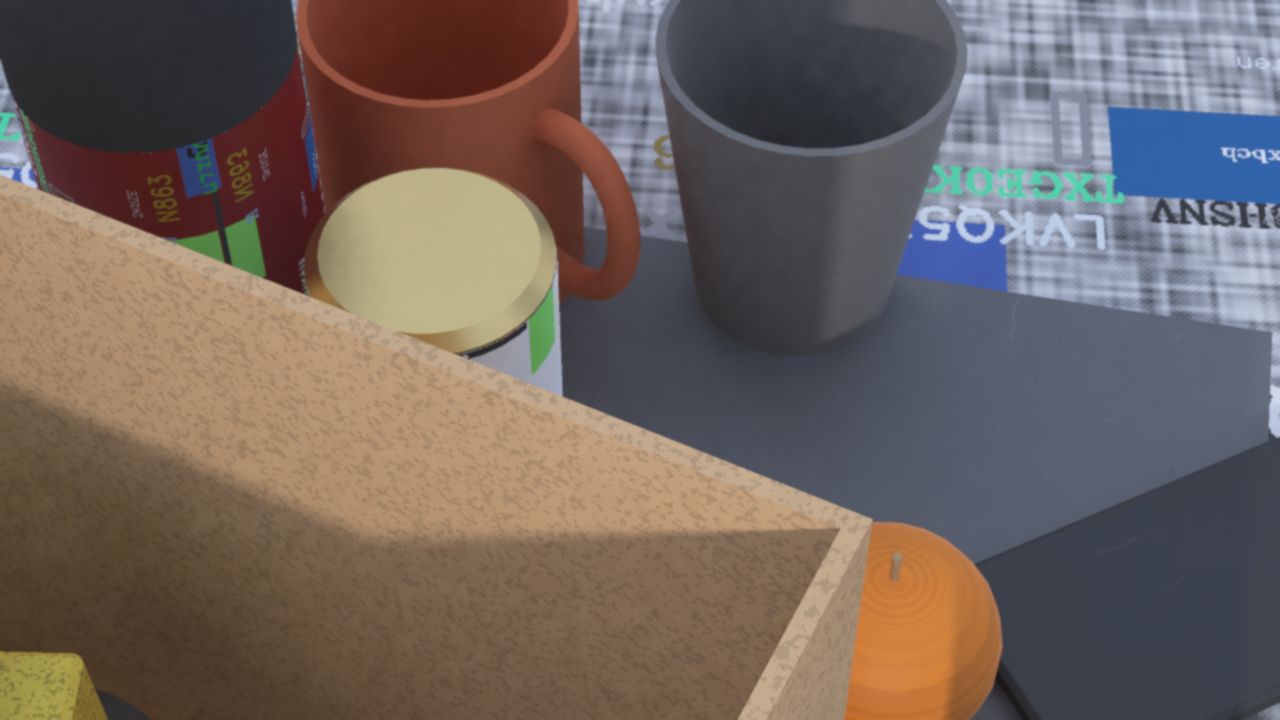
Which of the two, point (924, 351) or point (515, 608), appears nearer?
point (515, 608)

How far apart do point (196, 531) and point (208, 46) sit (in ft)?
0.389

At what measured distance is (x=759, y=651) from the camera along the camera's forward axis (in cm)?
45.6

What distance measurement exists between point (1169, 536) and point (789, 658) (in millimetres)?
304

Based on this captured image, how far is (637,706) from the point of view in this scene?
19.53 inches

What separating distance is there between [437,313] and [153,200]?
81 millimetres

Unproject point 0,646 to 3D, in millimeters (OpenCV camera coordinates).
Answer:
(-183, 82, 646)

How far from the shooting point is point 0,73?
31.70 inches

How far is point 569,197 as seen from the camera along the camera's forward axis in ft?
2.321

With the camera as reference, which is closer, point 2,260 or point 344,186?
point 2,260

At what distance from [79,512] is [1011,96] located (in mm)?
385

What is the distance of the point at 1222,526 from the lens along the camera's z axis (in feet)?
2.201

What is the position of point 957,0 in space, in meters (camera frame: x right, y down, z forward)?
(0.117, -0.132, 0.831)

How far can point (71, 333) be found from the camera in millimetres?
493

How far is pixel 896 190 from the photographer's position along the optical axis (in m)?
0.660

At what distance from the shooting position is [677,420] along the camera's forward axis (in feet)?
2.317

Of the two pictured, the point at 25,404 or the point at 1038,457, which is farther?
the point at 1038,457
